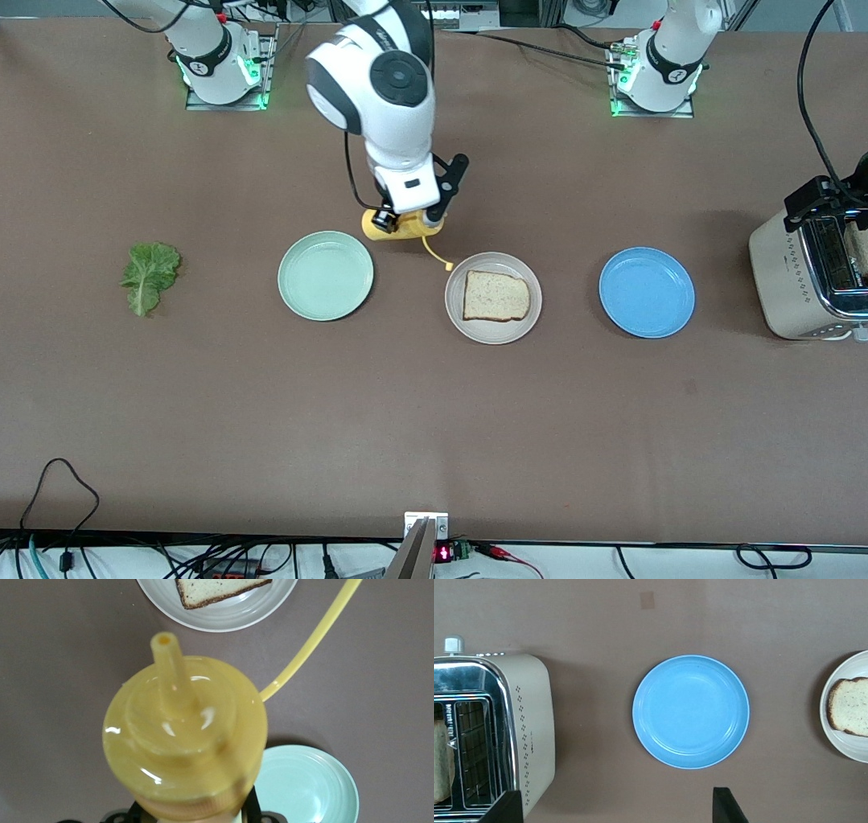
<question>Still short of the toaster at <521, 729> after the jaws advance 10 centimeters straight ahead?</question>
<answer>Yes</answer>
<question>State whether the toaster at <521, 729> appears left or right of the gripper.</question>
<answer>Left for the toaster at <521, 729>.</answer>
